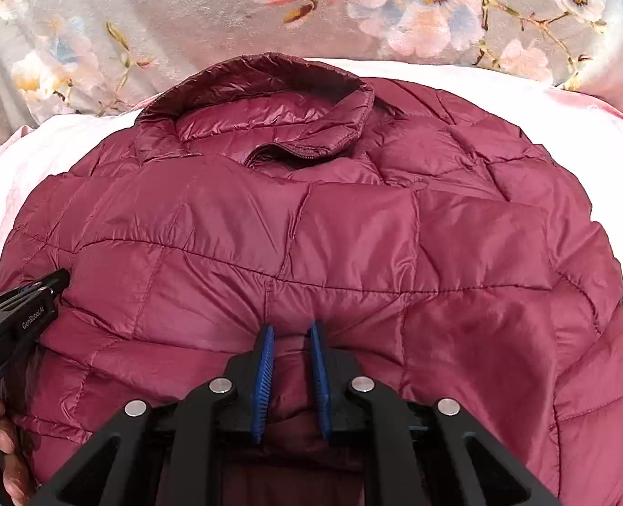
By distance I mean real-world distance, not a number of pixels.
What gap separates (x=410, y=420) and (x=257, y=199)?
121 millimetres

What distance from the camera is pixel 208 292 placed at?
0.12 metres

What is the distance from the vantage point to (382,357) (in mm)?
108

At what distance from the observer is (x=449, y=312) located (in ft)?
0.35

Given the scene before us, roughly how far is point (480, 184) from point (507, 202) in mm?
20

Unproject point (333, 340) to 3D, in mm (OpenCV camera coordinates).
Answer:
(10, 37, 116)

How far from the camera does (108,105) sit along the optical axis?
39.7 cm

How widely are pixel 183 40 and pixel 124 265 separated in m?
0.38

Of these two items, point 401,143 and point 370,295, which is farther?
point 401,143

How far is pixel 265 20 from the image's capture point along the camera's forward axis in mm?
293

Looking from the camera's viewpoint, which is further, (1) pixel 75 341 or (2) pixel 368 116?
(2) pixel 368 116

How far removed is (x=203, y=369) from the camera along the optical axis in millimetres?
107

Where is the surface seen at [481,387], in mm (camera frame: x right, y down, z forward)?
(70, 53, 89)

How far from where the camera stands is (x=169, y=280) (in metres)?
0.13

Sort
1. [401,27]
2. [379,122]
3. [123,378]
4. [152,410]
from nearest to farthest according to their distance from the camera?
1. [152,410]
2. [123,378]
3. [379,122]
4. [401,27]

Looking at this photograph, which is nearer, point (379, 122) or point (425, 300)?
point (425, 300)

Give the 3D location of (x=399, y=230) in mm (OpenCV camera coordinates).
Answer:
(42, -11, 130)

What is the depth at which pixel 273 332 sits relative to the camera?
0.11m

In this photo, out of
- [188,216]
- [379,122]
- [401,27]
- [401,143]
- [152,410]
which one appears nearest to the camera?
[152,410]

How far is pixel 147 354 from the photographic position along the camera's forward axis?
0.11m

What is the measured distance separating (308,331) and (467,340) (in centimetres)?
6.9

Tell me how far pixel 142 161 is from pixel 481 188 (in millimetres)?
275

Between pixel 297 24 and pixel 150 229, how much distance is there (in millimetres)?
361
